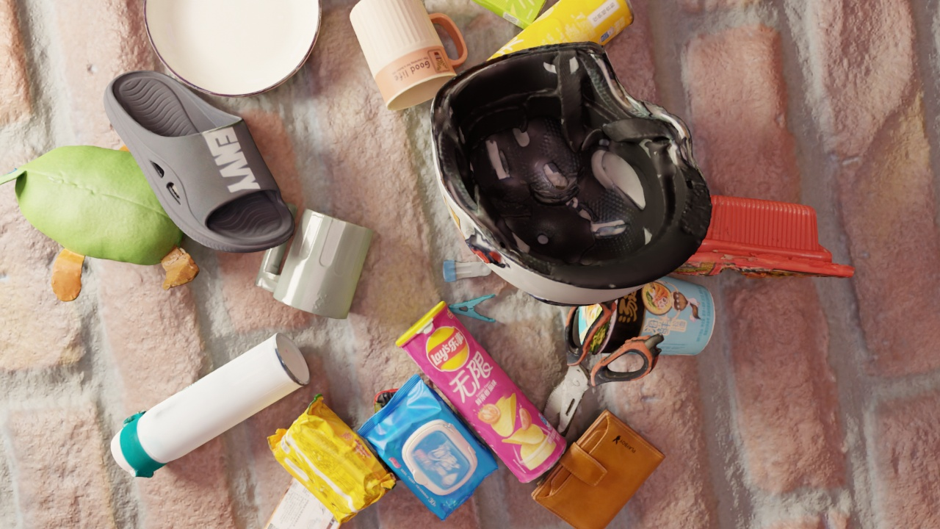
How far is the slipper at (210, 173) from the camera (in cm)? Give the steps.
Edge pixels: (147, 70), (259, 251)
Physical span parallel to the image plane ≈ 22.0 cm
Span in pixels = sqrt((259 - 147)^2 + (251 - 70)^2) = 213 px
Focal length ≈ 670 px
Distance from the camera = focal length * physical span / span in pixels = 670 * 22.0 / 213 = 69.2 cm
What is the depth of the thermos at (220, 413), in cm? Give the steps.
Edge pixels: (115, 462), (300, 352)
Physical span parallel to the image plane ≈ 24.2 cm
Span in pixels = sqrt((300 - 115)^2 + (462 - 352)^2) = 215 px
Distance from the camera = focal length * physical span / span in pixels = 670 * 24.2 / 215 = 75.4 cm
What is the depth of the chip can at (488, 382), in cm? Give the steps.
Edge pixels: (417, 320), (548, 469)
Physical span parallel to the image plane ≈ 22.0 cm
Span in pixels = sqrt((548 - 417)^2 + (469 - 320)^2) = 198 px
Distance from the camera = focal length * physical span / span in pixels = 670 * 22.0 / 198 = 74.4 cm
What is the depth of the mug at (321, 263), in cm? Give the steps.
Edge pixels: (328, 215), (298, 309)
Physical span parallel to the image plane ≈ 10.9 cm
Span in pixels = sqrt((328 - 298)^2 + (309 - 215)^2) = 99 px
Distance from the camera = focal length * physical span / span in pixels = 670 * 10.9 / 99 = 73.8 cm
